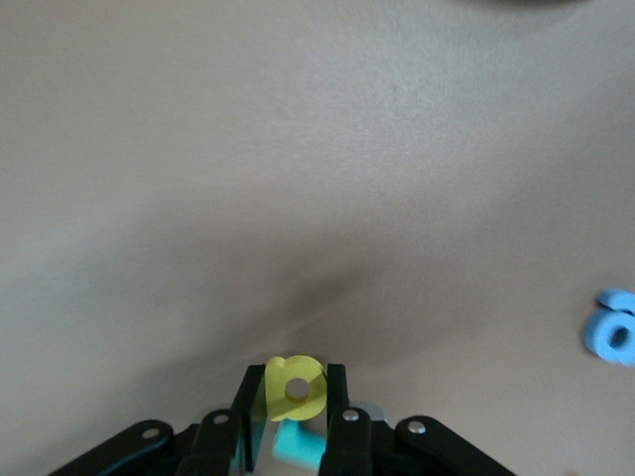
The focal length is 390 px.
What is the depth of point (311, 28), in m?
0.156
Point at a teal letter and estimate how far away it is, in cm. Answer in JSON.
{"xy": [299, 443], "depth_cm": 17.9}
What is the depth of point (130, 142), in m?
0.159
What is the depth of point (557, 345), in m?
0.185
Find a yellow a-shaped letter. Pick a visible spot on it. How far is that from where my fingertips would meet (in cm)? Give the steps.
Where the fingertips would meet: at (296, 387), depth ≈ 16.4 cm
Yellow a-shaped letter: at (311, 402), depth ≈ 15.6 cm
Forward = object depth - fingertip depth = 15.6 - 16.4 = -0.8 cm
Right of the fingertips ≈ 0.6 cm
Down from the fingertips ≈ 0.3 cm
Distance = √(forward² + right² + down²) = √((-0.8)² + 0.6² + 0.3²) = 1.0 cm
